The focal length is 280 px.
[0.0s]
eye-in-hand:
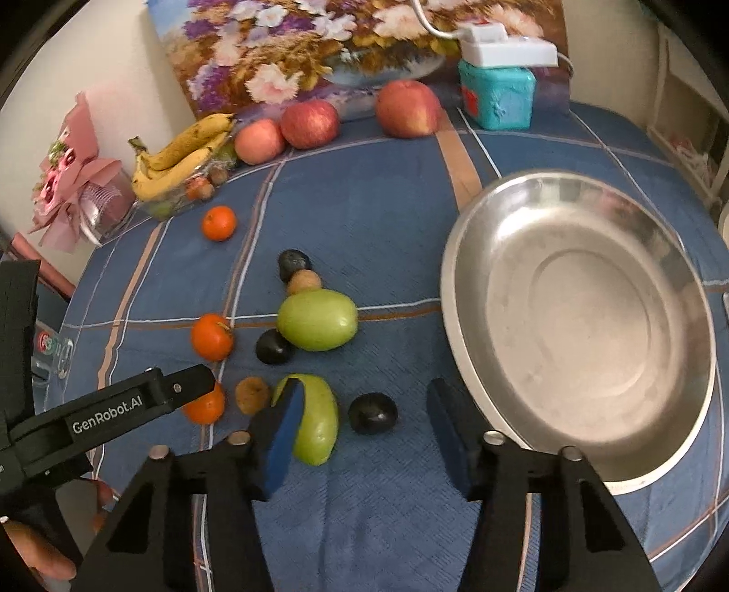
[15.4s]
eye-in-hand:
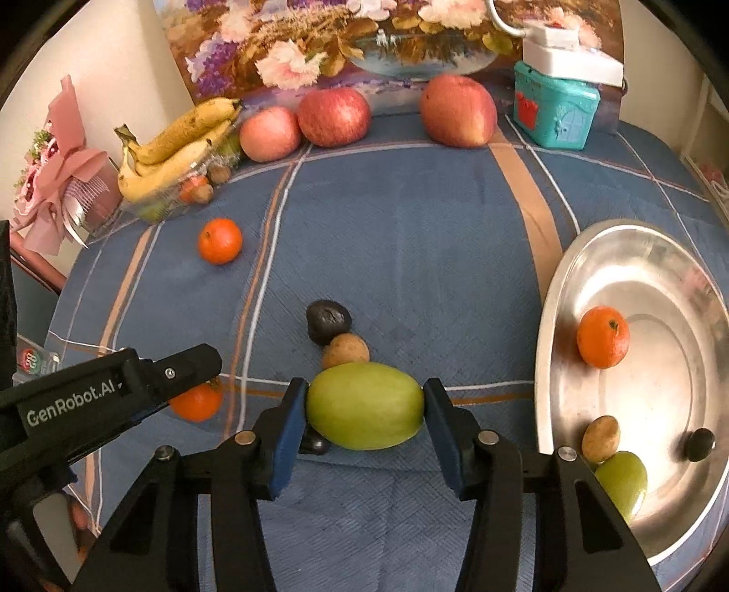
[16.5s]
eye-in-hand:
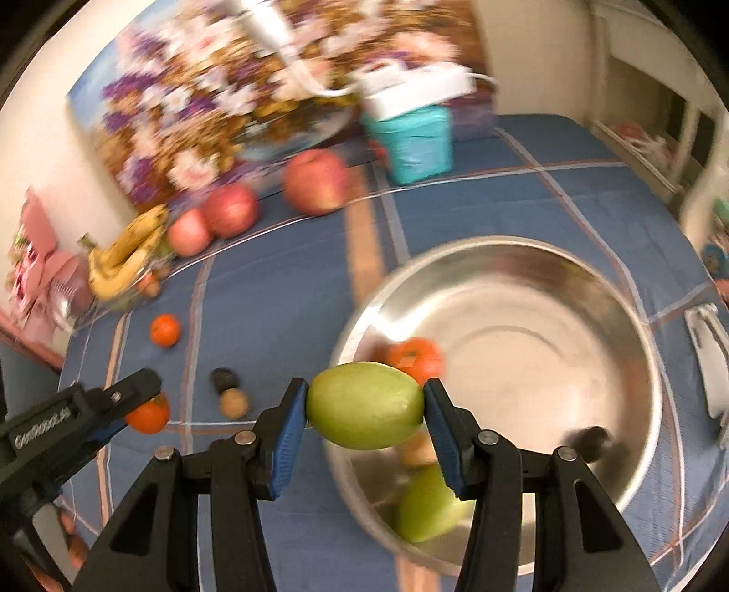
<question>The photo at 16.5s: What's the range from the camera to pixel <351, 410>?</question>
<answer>0.100 m.</answer>
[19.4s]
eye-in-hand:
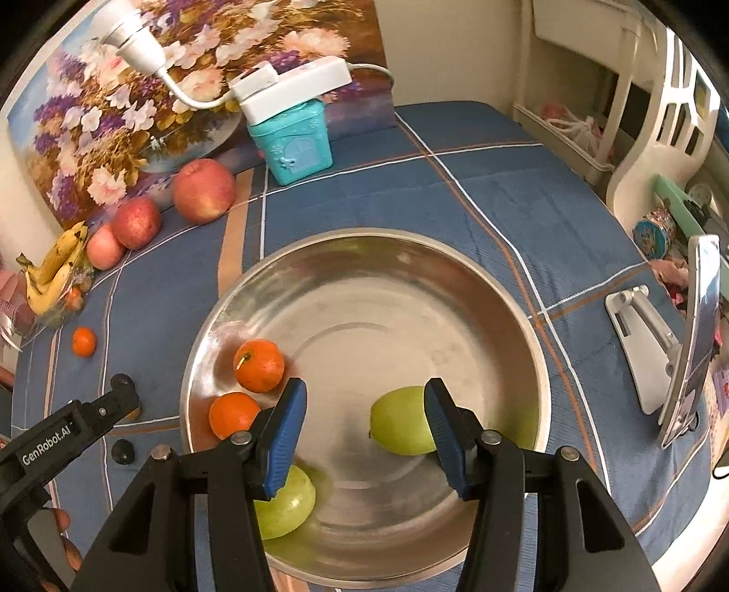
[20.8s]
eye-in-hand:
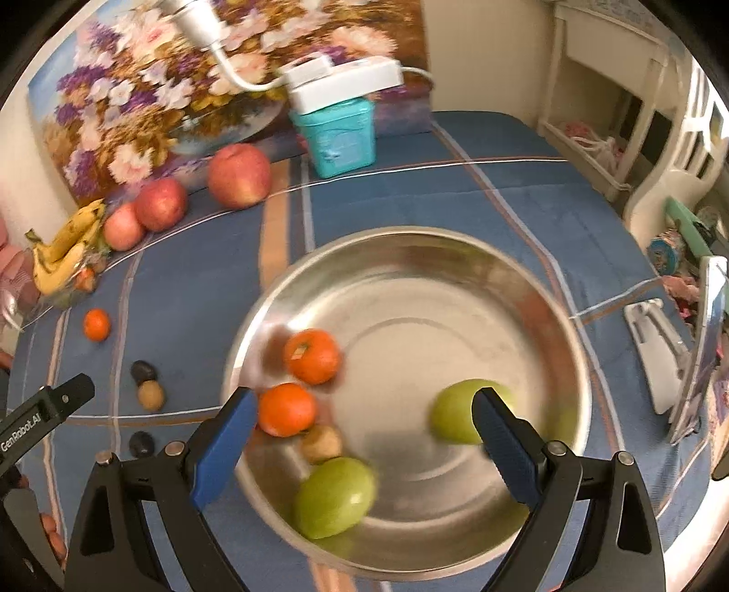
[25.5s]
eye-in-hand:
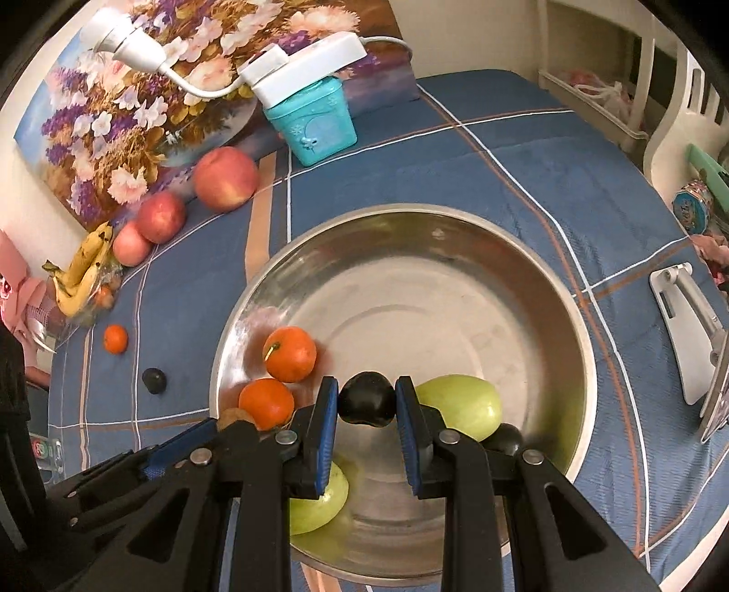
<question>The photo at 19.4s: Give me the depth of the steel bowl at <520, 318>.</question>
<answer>0.147 m.</answer>
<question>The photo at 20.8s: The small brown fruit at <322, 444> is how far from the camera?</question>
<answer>0.148 m.</answer>
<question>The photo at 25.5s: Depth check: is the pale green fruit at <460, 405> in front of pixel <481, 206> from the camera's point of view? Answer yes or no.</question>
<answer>Yes.</answer>
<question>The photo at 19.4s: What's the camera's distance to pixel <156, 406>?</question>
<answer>0.185 m.</answer>
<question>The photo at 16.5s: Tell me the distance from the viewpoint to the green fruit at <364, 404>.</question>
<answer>0.100 m.</answer>
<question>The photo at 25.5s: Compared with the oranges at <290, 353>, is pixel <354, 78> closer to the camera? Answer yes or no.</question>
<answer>No.</answer>
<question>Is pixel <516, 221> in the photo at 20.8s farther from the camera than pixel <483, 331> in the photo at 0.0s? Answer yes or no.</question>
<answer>Yes.</answer>
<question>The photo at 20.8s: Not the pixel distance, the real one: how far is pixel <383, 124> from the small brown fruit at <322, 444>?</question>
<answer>0.367 m.</answer>
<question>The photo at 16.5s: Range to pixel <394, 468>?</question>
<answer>0.160 m.</answer>
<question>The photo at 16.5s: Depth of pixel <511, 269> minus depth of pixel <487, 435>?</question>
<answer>0.118 m.</answer>
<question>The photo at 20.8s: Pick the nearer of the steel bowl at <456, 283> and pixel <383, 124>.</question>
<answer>The steel bowl at <456, 283>.</answer>
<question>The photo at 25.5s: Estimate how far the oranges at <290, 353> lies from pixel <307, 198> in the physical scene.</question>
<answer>0.152 m.</answer>
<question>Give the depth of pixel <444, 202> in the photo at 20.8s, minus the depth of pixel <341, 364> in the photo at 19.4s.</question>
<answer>0.063 m.</answer>
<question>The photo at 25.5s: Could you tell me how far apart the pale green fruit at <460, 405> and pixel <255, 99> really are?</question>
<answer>0.373 m.</answer>
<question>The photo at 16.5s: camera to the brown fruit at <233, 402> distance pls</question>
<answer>0.198 m.</answer>
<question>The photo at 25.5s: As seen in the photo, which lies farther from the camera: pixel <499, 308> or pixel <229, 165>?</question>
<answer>Pixel <229, 165>.</answer>
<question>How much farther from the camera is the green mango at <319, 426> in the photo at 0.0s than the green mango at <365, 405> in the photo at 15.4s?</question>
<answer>0.034 m.</answer>
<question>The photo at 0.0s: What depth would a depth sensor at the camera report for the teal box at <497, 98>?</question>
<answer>0.213 m.</answer>
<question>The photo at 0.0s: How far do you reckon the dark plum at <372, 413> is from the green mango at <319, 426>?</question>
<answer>0.028 m.</answer>
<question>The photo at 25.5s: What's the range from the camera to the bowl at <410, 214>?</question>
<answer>0.171 m.</answer>
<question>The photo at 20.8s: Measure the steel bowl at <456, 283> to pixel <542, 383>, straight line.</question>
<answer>0.097 m.</answer>
